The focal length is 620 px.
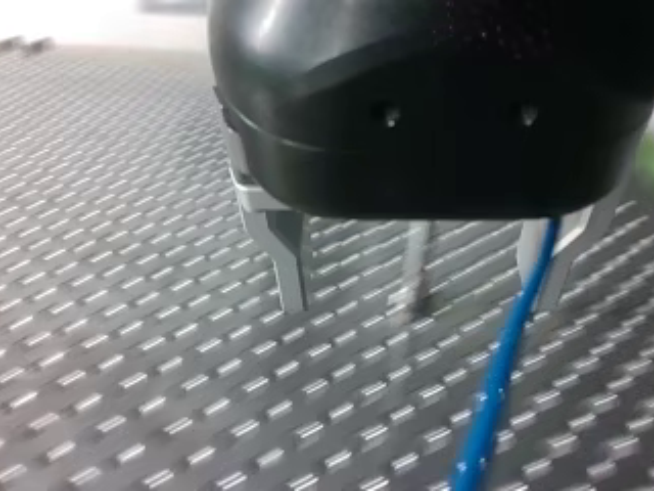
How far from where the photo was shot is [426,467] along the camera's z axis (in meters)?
0.18

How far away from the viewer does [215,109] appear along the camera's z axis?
494mm

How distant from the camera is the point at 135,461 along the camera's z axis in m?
0.18

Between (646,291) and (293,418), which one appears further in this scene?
(646,291)

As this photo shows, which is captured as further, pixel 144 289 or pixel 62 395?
pixel 144 289

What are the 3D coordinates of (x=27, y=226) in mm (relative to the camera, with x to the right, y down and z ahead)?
(-142, -9, 308)

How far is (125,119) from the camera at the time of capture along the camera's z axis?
0.46m

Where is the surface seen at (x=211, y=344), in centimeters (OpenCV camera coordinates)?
(-4.2, 3.7, 23.2)

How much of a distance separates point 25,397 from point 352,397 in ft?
0.34

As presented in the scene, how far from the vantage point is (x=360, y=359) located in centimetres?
22.7

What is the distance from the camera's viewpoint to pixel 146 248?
0.962 ft

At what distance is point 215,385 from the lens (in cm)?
21.1

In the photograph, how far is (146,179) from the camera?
365mm

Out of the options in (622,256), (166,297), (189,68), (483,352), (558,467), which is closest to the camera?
(558,467)

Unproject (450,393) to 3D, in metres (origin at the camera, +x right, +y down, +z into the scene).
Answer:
(0.043, 0.051, 0.210)

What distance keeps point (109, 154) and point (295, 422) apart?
0.861 ft

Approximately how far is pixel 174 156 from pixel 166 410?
230mm

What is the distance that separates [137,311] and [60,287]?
0.131ft

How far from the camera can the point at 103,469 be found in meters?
0.18

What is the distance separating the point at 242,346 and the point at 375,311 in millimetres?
56

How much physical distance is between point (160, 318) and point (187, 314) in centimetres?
1.0

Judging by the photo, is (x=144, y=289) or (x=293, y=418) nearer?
(x=293, y=418)

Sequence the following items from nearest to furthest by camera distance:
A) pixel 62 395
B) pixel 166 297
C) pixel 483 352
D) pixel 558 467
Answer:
pixel 558 467 → pixel 62 395 → pixel 483 352 → pixel 166 297
